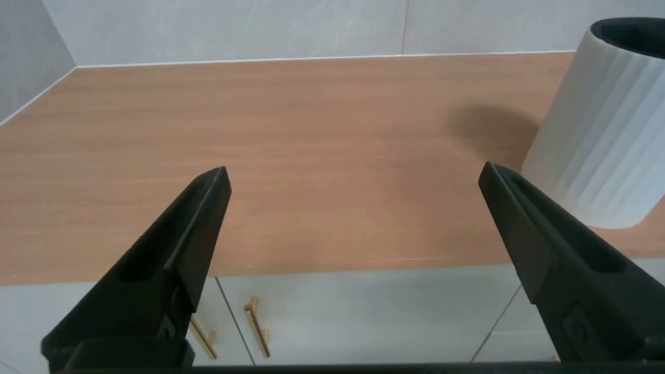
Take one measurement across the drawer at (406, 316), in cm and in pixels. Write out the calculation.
Real size: about 34.3 cm
Opposite edges: (238, 324), (499, 312)
Apparent size = sqrt((499 - 238)^2 + (324 - 312)^2) = 261 px
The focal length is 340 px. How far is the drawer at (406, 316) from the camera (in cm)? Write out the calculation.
Distance = focal length * real size / apparent size = 340 * 34.3 / 261 = 44.7 cm
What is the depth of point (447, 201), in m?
0.41
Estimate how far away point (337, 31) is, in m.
0.71
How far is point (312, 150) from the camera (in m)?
0.49
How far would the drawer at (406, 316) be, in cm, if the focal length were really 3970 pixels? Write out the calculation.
Distance = focal length * real size / apparent size = 3970 * 34.3 / 261 = 521.7 cm
